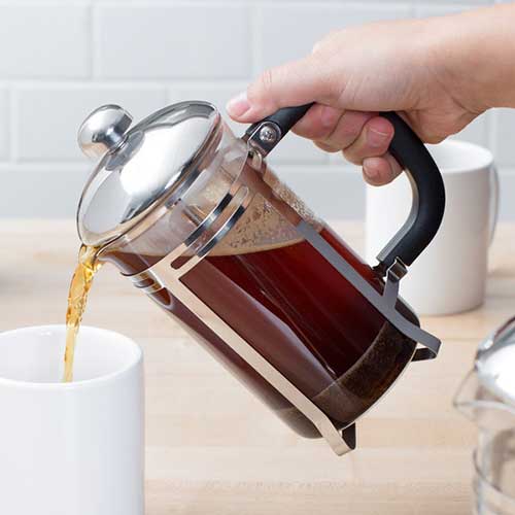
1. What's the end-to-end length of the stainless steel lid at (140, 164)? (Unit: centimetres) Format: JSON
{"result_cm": 8.3}
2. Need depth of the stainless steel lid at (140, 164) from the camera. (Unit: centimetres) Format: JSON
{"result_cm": 83.2}
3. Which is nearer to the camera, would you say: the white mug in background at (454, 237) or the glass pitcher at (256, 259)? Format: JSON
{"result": "glass pitcher"}
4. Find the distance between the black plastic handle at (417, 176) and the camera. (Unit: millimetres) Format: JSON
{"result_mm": 971}
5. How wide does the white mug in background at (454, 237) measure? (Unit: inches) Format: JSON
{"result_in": 3.3}
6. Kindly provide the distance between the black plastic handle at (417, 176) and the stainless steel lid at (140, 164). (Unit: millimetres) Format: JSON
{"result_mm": 199}
